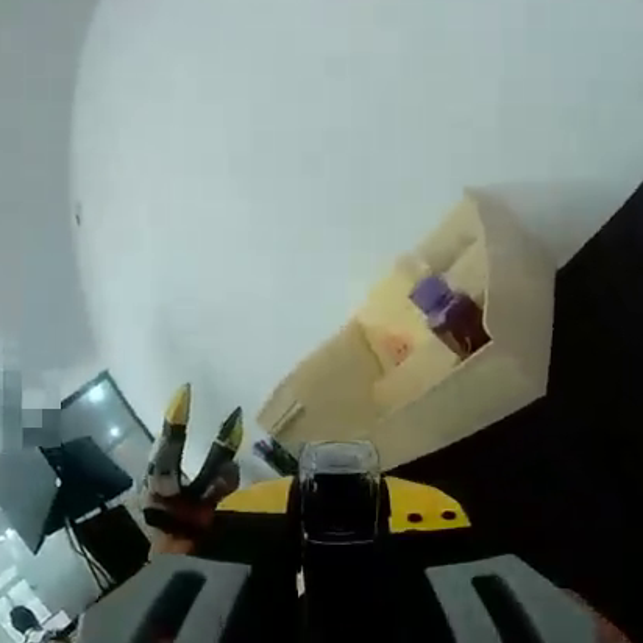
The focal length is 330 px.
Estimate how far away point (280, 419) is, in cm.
38.9
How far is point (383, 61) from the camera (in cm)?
31.0
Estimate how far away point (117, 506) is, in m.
0.95
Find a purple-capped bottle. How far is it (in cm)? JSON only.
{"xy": [453, 316], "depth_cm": 22.6}
